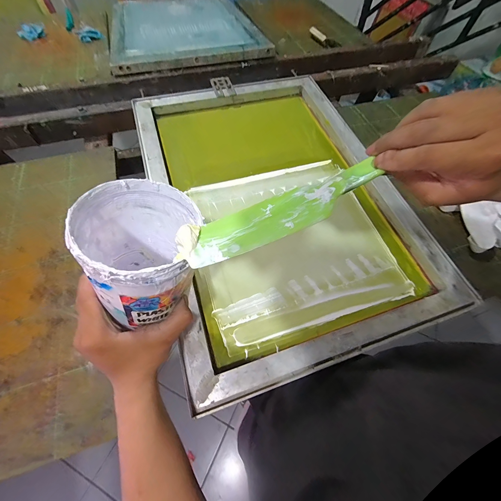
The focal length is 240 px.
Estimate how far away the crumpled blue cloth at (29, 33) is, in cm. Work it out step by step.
Edges: (16, 32), (45, 32)
Physical size ≈ 10.0 cm
Size in the image = 45 - 16 = 29 px
Distance = focal length × physical size / size in the image = 240 × 10.0 / 29 = 82.8 cm
